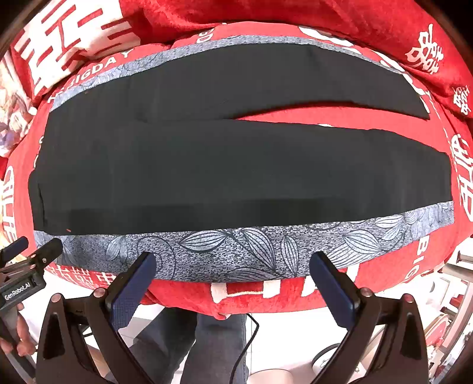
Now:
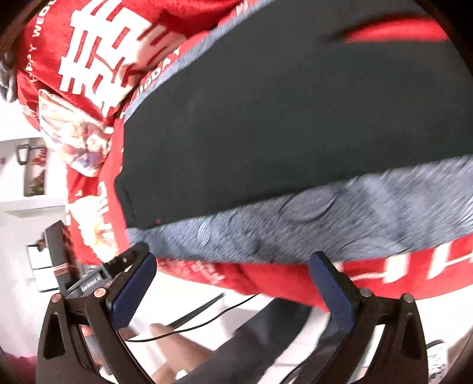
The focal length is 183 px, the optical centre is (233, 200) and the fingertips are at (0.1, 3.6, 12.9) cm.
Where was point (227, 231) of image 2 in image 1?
[134, 251]
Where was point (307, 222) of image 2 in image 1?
[201, 252]
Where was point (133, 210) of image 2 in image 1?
[44, 213]
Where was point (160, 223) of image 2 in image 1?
[70, 233]
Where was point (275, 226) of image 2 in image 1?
[176, 252]
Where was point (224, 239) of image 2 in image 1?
[131, 257]
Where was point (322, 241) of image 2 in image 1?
[212, 266]
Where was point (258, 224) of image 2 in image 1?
[162, 249]
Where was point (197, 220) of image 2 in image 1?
[107, 237]
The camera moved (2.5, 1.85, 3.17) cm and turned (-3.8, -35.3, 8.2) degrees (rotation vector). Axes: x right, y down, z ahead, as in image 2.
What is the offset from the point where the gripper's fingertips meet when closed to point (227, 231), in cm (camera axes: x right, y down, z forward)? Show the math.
In image 1: (134, 251)
Lens distortion: too large to triangulate
Depth by eye ≈ 15.5 cm
Right of the camera = (x − centre x) × depth ÷ focal length = (227 − 233) × 15.5 ÷ 183 = -0.5 cm
Down from the camera = (y − centre y) × depth ÷ focal length = (231 − 200) × 15.5 ÷ 183 = 2.6 cm
From the fingertips = (right, down, depth) − fingertips = (-0.5, 2.6, 15.5) − (0.1, 3.6, 12.9) = (-0.6, -1.0, 2.6) cm
Between the fingers? no
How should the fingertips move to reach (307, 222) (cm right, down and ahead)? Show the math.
In image 1: (201, 252)
Lens distortion: too large to triangulate
Depth by eye ≈ 11.8 cm
Right of the camera ≈ 5.1 cm
Down from the camera ≈ 1.5 cm
From the fingertips = (right, down, depth) − fingertips = (5.1, 1.5, 11.8) − (0.1, 3.6, 12.9) = (5.0, -2.1, -1.1) cm
Between the fingers? no
